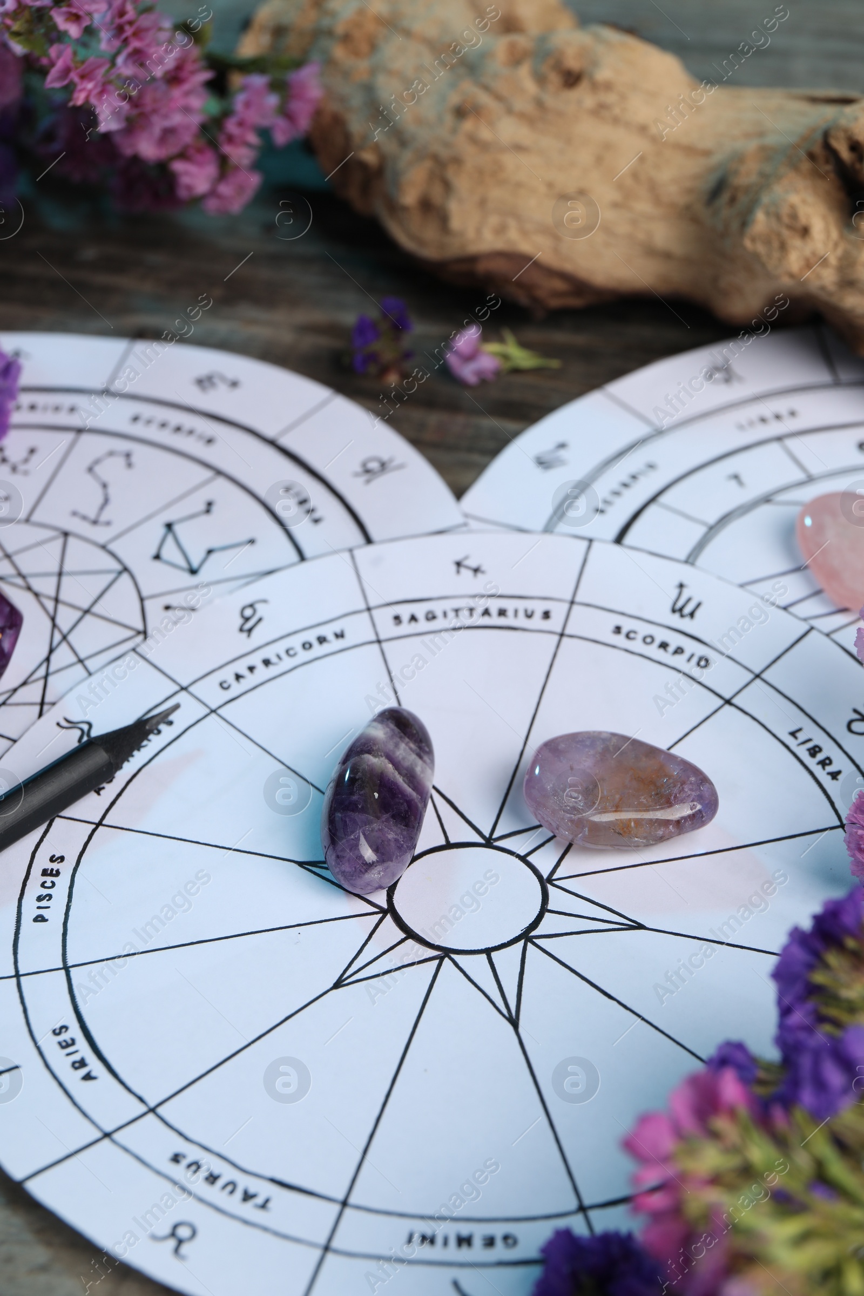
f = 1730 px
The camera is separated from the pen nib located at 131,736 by 26.9 cm.
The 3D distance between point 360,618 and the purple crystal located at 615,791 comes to 5.9 cm.
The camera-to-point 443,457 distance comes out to 32.8 cm.
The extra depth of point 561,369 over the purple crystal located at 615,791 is 9.5 cm.
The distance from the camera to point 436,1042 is 24.1 cm.
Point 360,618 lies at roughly 29.2 cm from the camera.
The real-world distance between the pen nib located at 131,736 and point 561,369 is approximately 13.0 cm.
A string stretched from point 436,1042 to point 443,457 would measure 12.6 cm.
